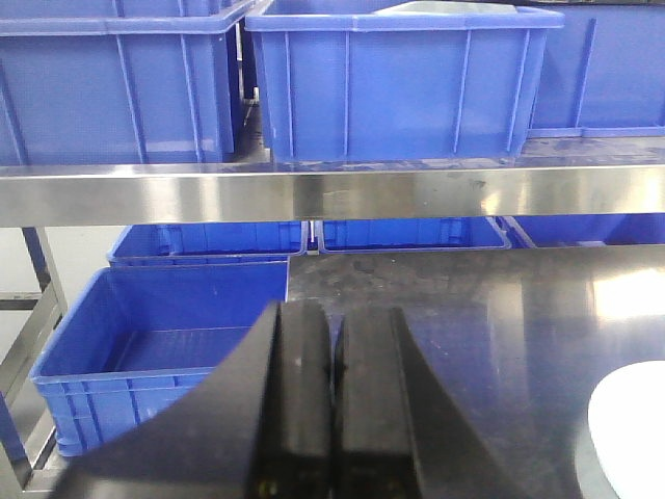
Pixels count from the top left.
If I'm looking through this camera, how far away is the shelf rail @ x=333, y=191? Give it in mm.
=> approx. 575 mm
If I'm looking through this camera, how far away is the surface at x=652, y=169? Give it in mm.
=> approx. 576 mm
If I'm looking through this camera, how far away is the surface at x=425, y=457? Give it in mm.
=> approx. 67 mm
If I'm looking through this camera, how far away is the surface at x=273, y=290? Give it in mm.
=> approx. 1104 mm
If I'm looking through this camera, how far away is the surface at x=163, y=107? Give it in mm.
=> approx. 579 mm
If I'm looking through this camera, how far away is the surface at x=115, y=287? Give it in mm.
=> approx. 1093 mm
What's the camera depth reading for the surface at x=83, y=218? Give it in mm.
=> approx. 580 mm
